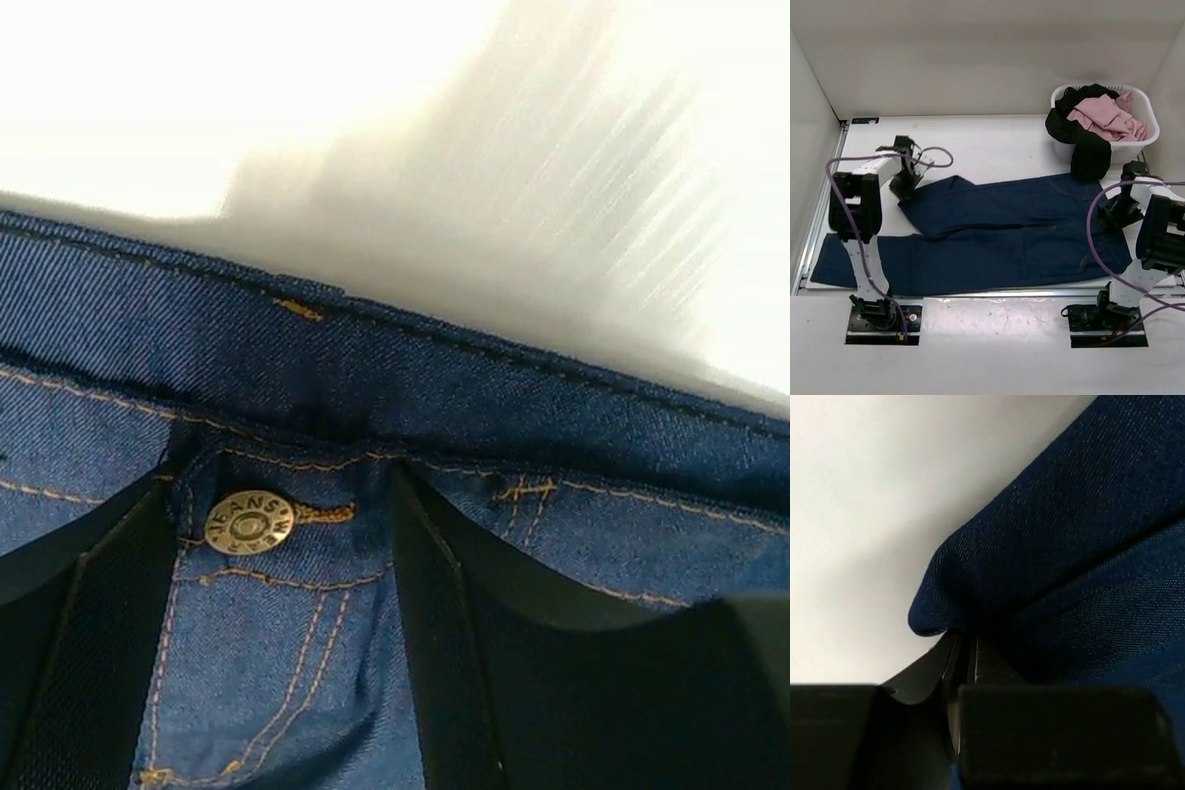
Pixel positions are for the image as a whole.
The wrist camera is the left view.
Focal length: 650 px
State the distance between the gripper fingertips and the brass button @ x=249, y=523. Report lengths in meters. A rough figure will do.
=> 0.02
